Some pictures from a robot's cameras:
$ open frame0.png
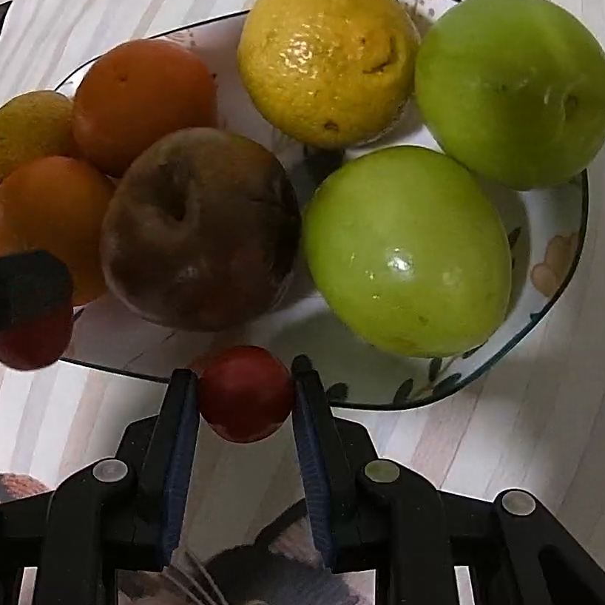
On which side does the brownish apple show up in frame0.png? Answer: left
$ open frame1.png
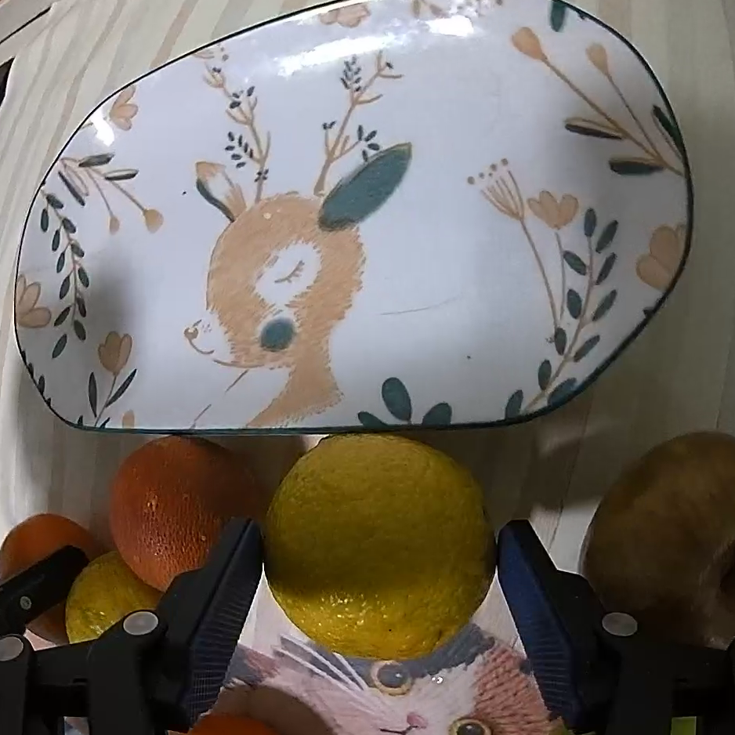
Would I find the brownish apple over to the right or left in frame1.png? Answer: right
